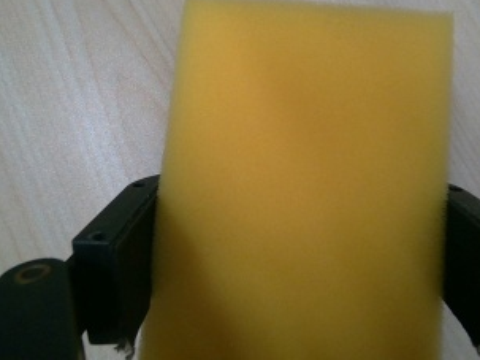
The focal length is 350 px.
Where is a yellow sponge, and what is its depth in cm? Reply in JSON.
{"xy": [301, 192], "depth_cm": 8.0}
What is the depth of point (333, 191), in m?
0.079
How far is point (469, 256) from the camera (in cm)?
7.3
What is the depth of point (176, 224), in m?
0.082
